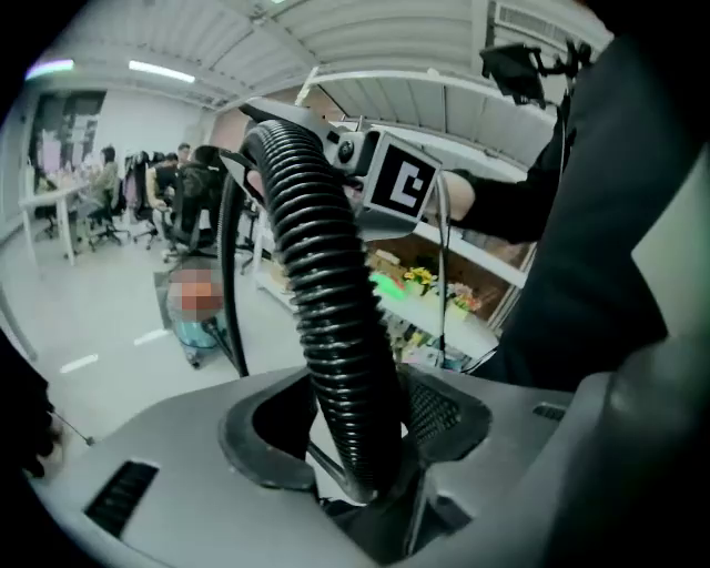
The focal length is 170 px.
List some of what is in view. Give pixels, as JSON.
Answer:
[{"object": "hose", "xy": [322, 266]}]

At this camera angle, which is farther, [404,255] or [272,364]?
[404,255]

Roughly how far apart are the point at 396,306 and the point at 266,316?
3.447 feet

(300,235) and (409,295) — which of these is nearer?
(300,235)

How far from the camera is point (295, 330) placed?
129.2cm

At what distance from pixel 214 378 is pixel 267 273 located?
103.2 cm

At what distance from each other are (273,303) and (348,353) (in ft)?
5.265

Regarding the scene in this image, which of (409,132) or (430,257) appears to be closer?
(409,132)

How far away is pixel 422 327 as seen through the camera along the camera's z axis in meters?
0.867

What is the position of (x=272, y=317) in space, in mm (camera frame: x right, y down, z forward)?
(-709, 293, 1302)

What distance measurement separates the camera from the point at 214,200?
112.4 centimetres

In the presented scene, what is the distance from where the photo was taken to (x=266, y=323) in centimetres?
122.2

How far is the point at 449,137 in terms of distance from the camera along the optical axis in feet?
3.288

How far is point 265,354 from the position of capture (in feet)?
3.244

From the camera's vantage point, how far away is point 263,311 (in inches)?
52.08

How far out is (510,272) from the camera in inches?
24.35

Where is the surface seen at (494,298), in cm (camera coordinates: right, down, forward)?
(112.3, 13.2, 114.9)

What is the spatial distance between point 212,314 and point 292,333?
63.2 centimetres
